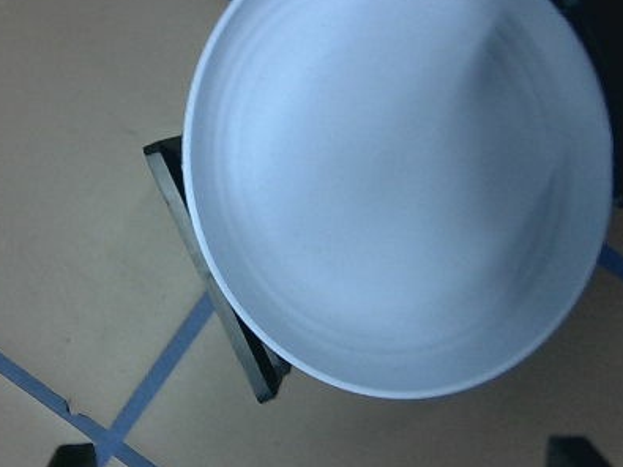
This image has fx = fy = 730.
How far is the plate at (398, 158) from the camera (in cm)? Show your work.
Real span: about 18.2 cm
Opposite edges: (183, 159), (611, 159)
Span in the image = 611 - 183 = 428 px
Depth = focal length * real span / span in the image = 730 * 18.2 / 428 = 31.0 cm
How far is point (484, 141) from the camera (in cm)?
34.1
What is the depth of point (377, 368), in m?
0.322
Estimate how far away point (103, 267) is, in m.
0.388
